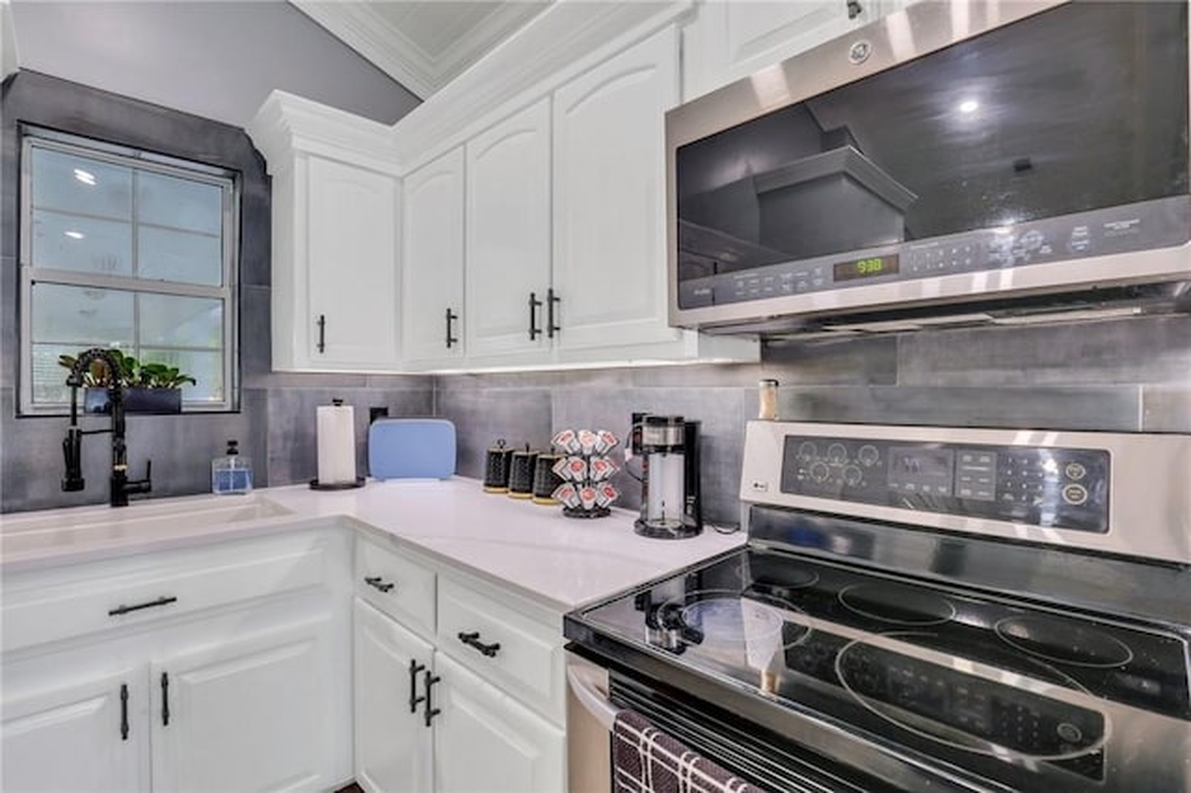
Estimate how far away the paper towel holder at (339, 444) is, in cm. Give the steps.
Opposite edges: (333, 399), (342, 489)
True span ≈ 33.4 cm
Span in the image = √((342 − 333)² + (489 − 399)²) = 90 px
Focal length ≈ 590 px
Depth = focal length × true span / span in the image = 590 × 33.4 / 90 = 219.0 cm
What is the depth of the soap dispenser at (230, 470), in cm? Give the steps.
Opposite edges: (232, 439), (232, 494)
True span ≈ 19.4 cm
Span in the image = 494 − 439 = 55 px
Depth = focal length × true span / span in the image = 590 × 19.4 / 55 = 208.1 cm
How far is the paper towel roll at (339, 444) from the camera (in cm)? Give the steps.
Opposite edges: (336, 402), (337, 486)
True span ≈ 31.1 cm
Span in the image = √((337 − 336)² + (486 − 402)²) = 84 px
Depth = focal length × true span / span in the image = 590 × 31.1 / 84 = 218.4 cm
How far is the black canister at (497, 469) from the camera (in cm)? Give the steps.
Opposite edges: (500, 439), (495, 492)
True span ≈ 18.9 cm
Span in the image = √((500 − 495)² + (492 − 439)²) = 53 px
Depth = focal length × true span / span in the image = 590 × 18.9 / 53 = 210.4 cm
